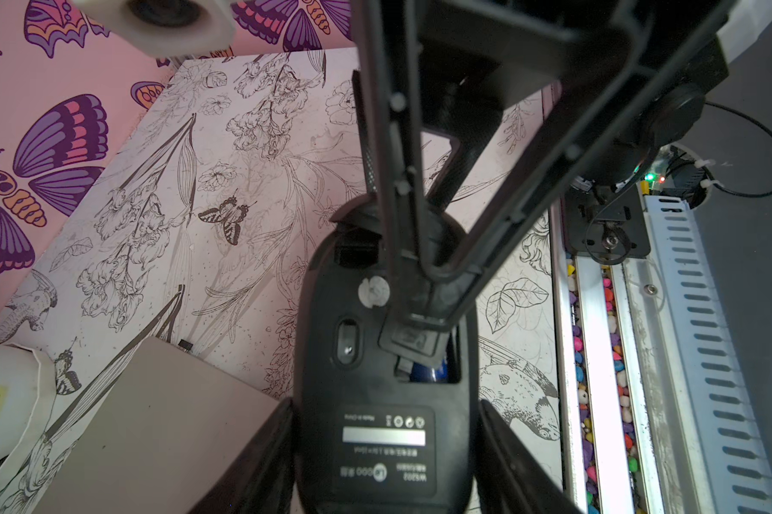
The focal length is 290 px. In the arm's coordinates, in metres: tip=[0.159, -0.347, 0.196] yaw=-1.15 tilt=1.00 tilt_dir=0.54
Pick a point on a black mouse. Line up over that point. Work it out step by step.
Black mouse: pixel (385, 450)
Going straight down, the gripper lands at: (387, 415)
Offset right in the picture ≈ 0.003 m
Offset up in the picture ≈ -0.008 m
Picture right, in the arm's axes = (cos(yaw), sin(yaw)) = (cos(-1.15), sin(-1.15)) = (0.408, -0.913)
Picture up, in the arm's axes = (-sin(yaw), cos(yaw)) = (0.913, 0.408)
Move = offset right × picture right + offset up × picture up = 0.003 × (0.408, -0.913) + (-0.008) × (0.913, 0.408) = (-0.006, -0.006) m
Goal = tip + move = (0.159, -0.347) + (-0.006, -0.006) = (0.153, -0.353) m
Distance to move = √((-0.006)² + (-0.006)²) = 0.008 m
Lined up already (within 0.02 m)? 0.008 < 0.02, so yes
